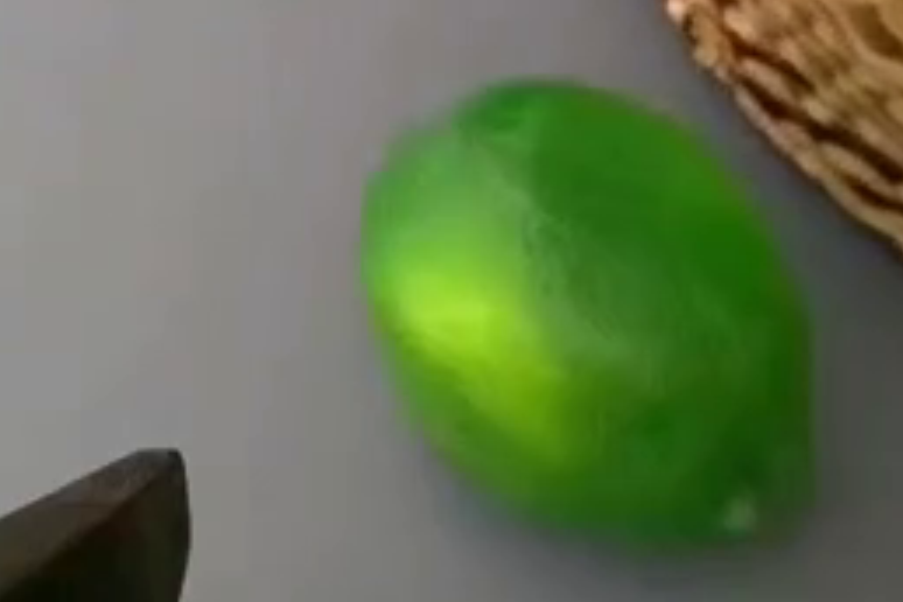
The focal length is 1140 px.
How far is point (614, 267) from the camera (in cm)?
12.6
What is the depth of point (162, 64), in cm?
21.2
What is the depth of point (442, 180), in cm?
13.8
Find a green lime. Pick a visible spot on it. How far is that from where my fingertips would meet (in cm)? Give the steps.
Where the fingertips would meet: at (587, 521), depth ~ 11.0 cm
Green lime: at (586, 313), depth ~ 12.4 cm
Ahead = object depth - fingertip depth = 12.4 - 11.0 = 1.4 cm
Right of the fingertips ~ 0.1 cm
Down from the fingertips ~ -2.0 cm
Total distance = sqrt(ahead**2 + right**2 + down**2) = sqrt(1.4**2 + 0.1**2 + (-2.0)**2) = 2.4 cm
